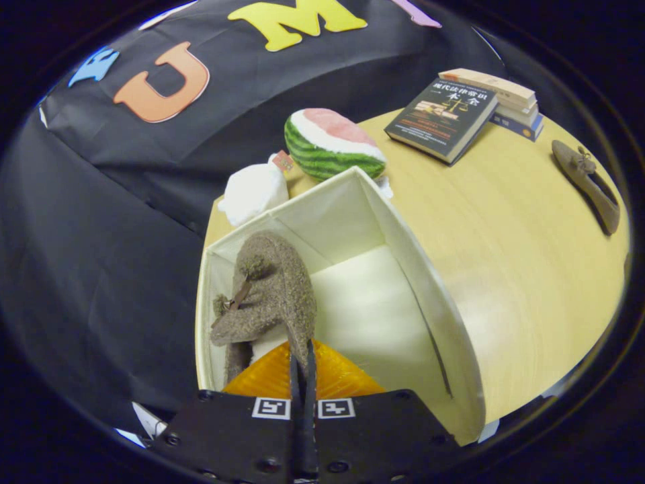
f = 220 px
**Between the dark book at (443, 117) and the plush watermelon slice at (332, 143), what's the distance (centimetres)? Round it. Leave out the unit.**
26

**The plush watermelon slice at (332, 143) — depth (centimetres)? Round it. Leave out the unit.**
31

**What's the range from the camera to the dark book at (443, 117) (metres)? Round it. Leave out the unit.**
0.32

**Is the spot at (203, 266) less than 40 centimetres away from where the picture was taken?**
yes

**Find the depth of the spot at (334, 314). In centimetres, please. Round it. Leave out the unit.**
28

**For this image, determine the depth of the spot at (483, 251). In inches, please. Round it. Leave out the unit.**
9

